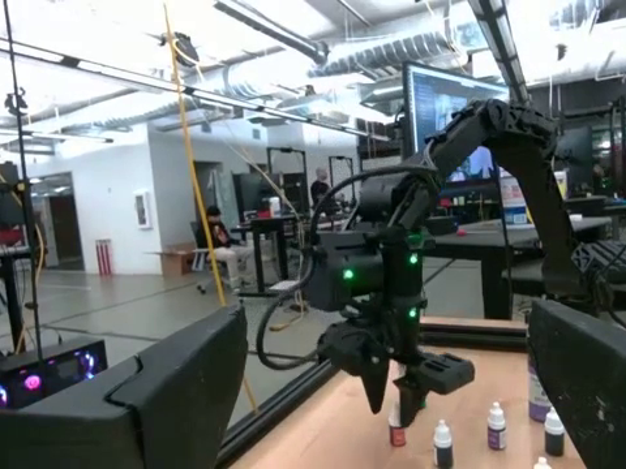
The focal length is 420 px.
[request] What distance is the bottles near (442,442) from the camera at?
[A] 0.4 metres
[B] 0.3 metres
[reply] [A] 0.4 metres
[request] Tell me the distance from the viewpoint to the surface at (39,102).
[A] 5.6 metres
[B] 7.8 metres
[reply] [A] 5.6 metres
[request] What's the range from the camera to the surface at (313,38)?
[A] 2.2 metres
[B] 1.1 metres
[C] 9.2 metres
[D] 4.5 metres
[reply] [D] 4.5 metres
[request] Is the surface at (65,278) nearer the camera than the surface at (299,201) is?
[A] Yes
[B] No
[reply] [B] No
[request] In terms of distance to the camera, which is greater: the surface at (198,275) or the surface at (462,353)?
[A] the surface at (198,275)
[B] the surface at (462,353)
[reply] [A] the surface at (198,275)
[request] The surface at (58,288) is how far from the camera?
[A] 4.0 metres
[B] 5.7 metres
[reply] [B] 5.7 metres
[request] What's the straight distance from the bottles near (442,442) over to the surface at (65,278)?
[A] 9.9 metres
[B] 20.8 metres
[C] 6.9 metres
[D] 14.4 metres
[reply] [C] 6.9 metres
